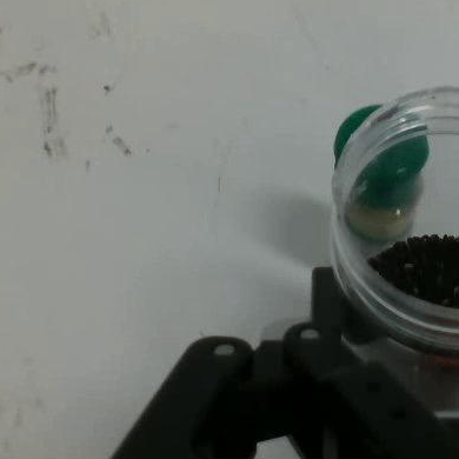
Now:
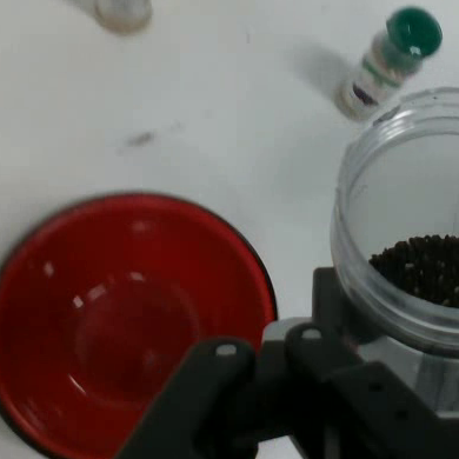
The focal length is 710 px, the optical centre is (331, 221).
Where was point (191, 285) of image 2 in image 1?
out of view
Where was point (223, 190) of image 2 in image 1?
out of view
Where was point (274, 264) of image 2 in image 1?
out of view
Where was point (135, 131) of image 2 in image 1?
hidden
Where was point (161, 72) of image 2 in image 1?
hidden
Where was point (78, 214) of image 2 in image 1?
out of view
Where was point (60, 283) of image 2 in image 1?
out of view
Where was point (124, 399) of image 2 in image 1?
out of view
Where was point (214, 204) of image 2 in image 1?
out of view
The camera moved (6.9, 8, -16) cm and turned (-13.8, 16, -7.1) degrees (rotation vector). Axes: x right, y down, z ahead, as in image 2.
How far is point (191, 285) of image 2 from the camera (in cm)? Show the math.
Same point in image 1: out of view, so can't triangulate
Depth ≈ 44.4 cm
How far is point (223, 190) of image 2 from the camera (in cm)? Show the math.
Same point in image 1: out of view, so can't triangulate
Depth ≈ 48.9 cm
